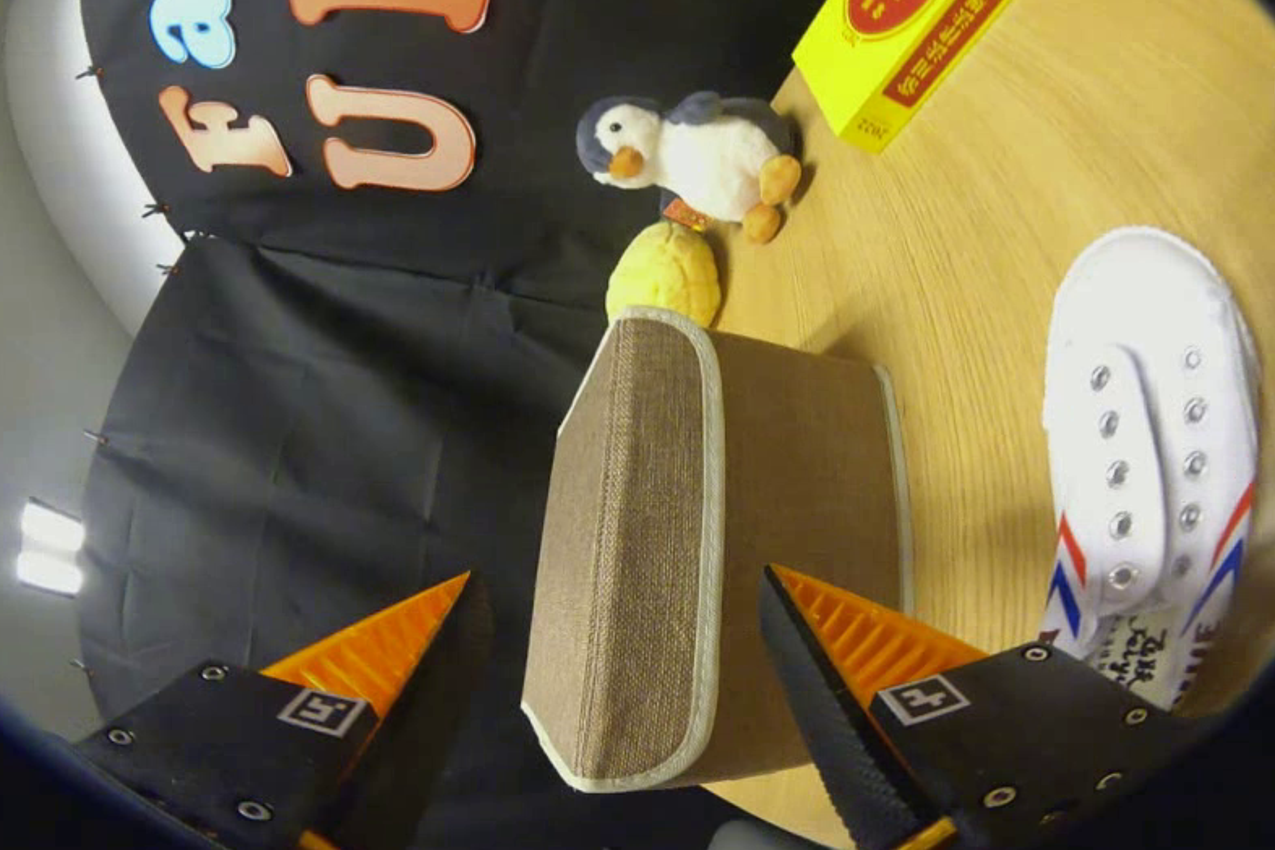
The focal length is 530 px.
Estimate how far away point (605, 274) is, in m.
1.155
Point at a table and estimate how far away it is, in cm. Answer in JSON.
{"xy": [1022, 195], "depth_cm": 21.1}
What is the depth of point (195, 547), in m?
0.851
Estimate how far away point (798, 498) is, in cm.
24.2
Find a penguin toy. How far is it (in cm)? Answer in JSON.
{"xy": [698, 153], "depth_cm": 46.7}
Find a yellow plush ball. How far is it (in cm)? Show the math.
Position in the image: (665, 273)
Edge pixels: (615, 268), (720, 274)
Apparent span = √((720 - 615)² + (274 - 268)²) = 105 px
Real span ≈ 12.2 cm
Depth = focal length × real span / apparent span = 530 × 12.2 / 105 = 61.6 cm
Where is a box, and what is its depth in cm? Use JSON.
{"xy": [682, 536], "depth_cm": 21.4}
